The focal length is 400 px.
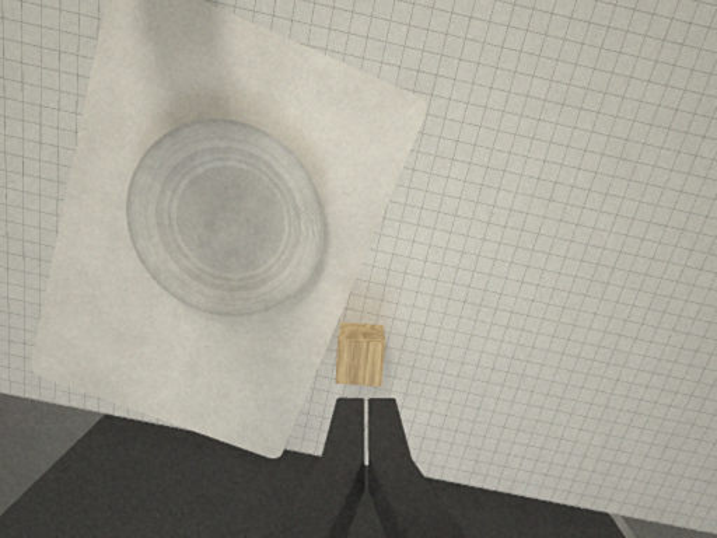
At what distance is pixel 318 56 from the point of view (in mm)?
369

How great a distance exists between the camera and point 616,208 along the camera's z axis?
40.0cm

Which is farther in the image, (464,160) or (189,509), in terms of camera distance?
(189,509)

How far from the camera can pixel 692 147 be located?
0.383 meters

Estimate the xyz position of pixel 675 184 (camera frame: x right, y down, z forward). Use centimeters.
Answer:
(30.9, -8.3, 39.2)

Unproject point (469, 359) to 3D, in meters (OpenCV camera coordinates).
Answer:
(0.124, 0.100, 0.447)

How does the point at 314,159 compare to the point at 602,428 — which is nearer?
the point at 314,159

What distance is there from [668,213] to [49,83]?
0.613 metres

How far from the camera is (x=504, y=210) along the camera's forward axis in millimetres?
403

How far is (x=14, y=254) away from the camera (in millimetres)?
427

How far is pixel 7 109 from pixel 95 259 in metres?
0.161

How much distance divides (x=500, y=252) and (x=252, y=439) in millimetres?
355

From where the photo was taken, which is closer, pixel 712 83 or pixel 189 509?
pixel 712 83

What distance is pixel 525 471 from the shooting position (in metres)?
0.484

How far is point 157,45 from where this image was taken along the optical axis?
370 millimetres

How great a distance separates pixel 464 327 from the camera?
1.434ft

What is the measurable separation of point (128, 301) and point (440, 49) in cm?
40.7
